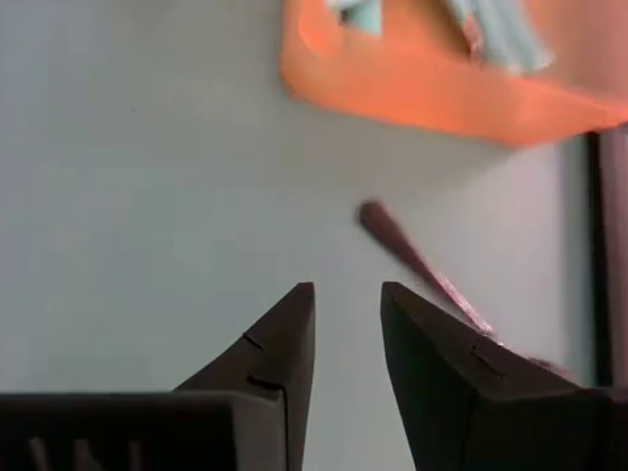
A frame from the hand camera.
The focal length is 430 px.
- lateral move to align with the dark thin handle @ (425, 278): right by 0.05 m
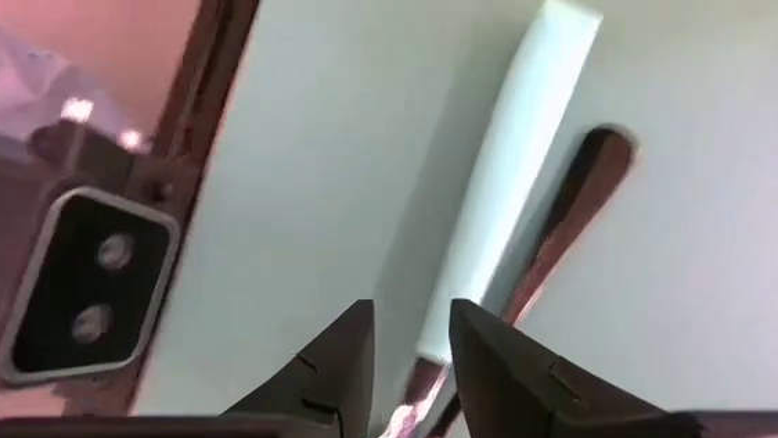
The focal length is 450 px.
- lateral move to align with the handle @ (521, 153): right by 0.03 m
